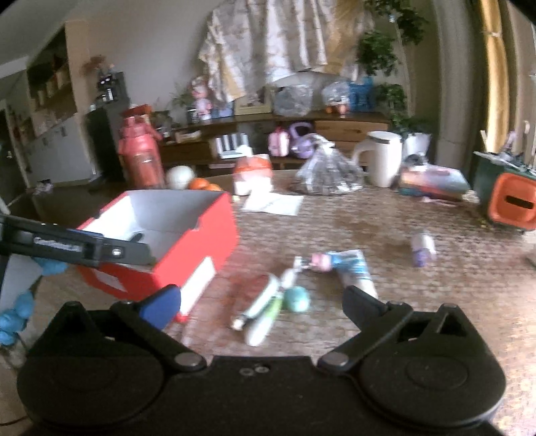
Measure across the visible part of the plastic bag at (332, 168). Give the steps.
Physical size ≈ 15.2 cm
Endpoints: (305, 162), (364, 177)
Size in pixels = sqrt((364 - 305)^2 + (177 - 162)^2) = 61 px
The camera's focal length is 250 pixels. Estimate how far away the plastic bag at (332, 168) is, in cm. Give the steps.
Distance from the camera = focal length * physical size / size in pixels = 250 * 15.2 / 61 = 62.3 cm
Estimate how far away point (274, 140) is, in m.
1.743
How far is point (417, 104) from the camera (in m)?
1.331
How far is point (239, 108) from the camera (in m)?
1.937
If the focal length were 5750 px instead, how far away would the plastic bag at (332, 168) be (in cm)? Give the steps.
Distance from the camera = focal length * physical size / size in pixels = 5750 * 15.2 / 61 = 1432.8 cm
